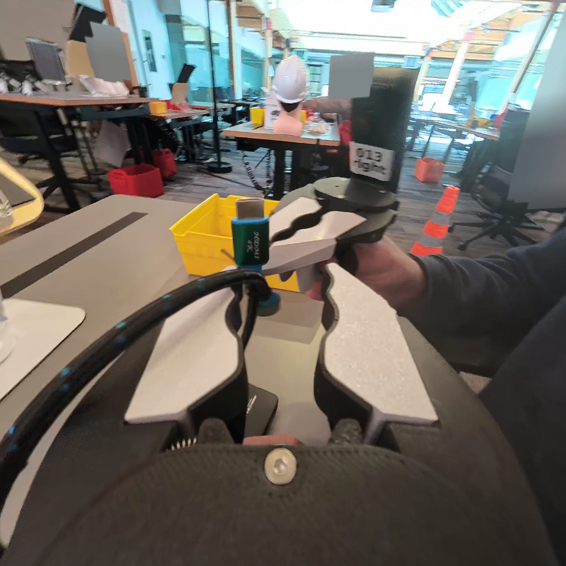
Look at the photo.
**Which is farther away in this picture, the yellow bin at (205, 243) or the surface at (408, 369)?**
The yellow bin at (205, 243)

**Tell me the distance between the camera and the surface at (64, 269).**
51 cm

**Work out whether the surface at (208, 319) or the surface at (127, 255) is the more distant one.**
The surface at (127, 255)

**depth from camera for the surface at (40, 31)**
482 cm

